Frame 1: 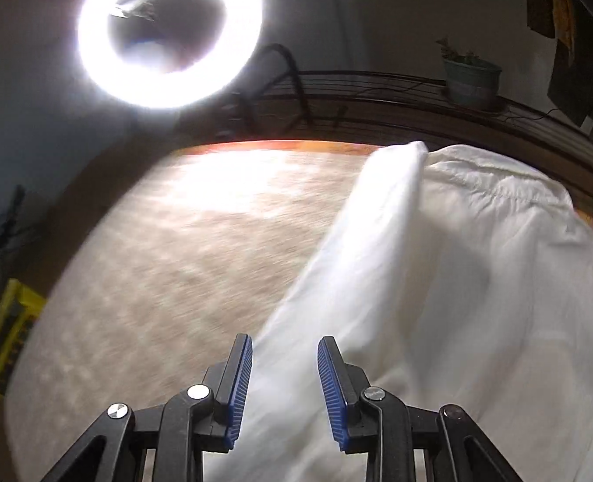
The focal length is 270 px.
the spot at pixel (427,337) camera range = 5 in.
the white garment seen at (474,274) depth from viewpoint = 6 in.
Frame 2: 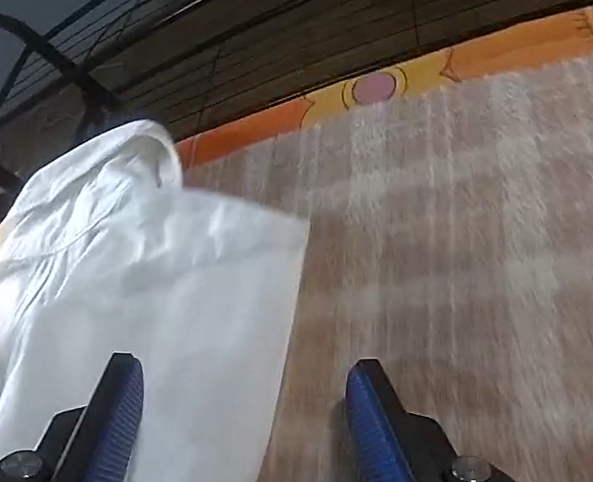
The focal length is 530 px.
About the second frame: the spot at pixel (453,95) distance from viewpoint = 6 in.
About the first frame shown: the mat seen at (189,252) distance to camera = 9 in.
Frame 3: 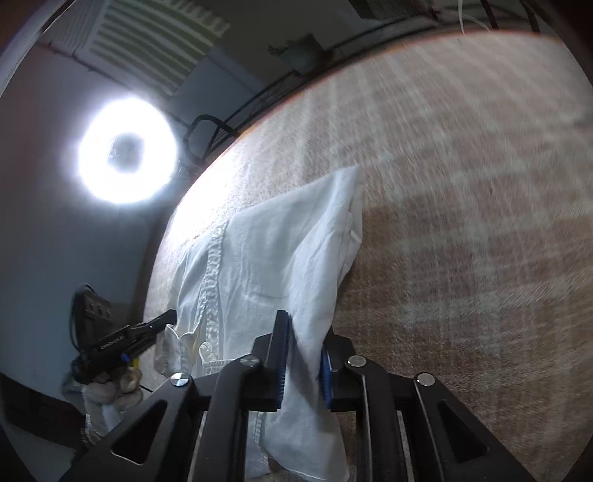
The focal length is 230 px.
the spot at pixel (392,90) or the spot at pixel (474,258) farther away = The spot at pixel (392,90).
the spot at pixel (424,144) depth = 5 in.
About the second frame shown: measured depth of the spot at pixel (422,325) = 5 in.
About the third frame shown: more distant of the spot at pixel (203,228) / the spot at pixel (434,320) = The spot at pixel (203,228).
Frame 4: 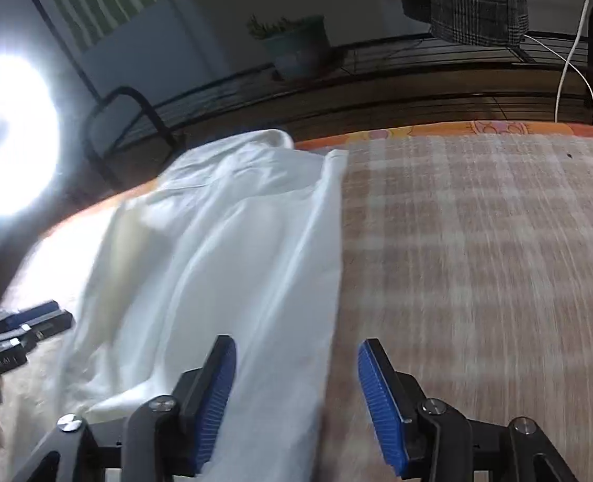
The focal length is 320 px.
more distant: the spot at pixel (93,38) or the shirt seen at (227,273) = The spot at pixel (93,38).
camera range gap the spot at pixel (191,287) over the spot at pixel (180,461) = 5 in.
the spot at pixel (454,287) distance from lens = 6 in.
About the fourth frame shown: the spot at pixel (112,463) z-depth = 2 in.
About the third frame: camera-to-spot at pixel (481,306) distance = 3 in.
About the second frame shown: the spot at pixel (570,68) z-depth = 5 in.
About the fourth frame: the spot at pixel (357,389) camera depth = 6 in.
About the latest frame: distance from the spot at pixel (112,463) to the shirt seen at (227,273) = 5 in.
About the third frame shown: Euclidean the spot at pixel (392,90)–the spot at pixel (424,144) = 4 in.
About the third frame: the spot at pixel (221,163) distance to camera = 16 in.
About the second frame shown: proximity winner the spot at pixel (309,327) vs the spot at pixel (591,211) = The spot at pixel (591,211).
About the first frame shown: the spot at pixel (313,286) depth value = 7 in.
